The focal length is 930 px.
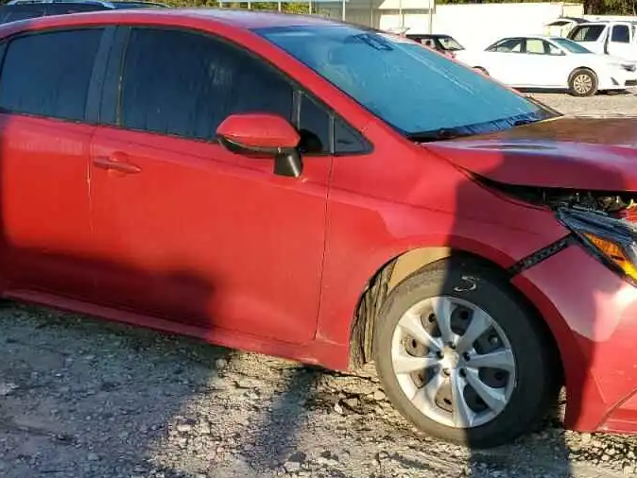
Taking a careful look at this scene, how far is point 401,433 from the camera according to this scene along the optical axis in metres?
3.63

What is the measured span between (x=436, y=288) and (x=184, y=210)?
3.88ft

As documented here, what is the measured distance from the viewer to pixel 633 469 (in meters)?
3.35

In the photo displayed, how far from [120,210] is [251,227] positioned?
2.32 feet

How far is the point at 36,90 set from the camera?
14.8ft

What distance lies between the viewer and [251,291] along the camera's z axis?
3.82 m

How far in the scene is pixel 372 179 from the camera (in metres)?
3.51

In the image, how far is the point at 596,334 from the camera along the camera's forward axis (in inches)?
121

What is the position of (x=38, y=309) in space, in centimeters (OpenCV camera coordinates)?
(-155, 39, 516)

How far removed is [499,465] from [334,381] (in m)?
1.01

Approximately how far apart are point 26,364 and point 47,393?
0.41 m

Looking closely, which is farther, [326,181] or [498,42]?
[498,42]

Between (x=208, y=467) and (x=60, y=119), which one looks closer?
(x=208, y=467)

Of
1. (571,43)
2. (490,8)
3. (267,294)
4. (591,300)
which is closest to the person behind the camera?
(591,300)

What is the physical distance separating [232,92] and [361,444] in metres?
1.55

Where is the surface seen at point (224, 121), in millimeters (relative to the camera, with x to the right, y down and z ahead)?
(-380, -475, 3772)

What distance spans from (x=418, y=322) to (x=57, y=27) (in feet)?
7.83

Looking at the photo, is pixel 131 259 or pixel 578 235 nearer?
pixel 578 235

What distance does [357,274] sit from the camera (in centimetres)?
355

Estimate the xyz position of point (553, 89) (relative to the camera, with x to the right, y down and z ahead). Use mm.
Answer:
(5658, -3604, 22297)

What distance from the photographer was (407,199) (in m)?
3.43

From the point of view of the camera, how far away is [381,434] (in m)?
3.63

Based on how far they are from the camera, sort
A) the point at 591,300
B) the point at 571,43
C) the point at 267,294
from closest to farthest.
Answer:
the point at 591,300 → the point at 267,294 → the point at 571,43
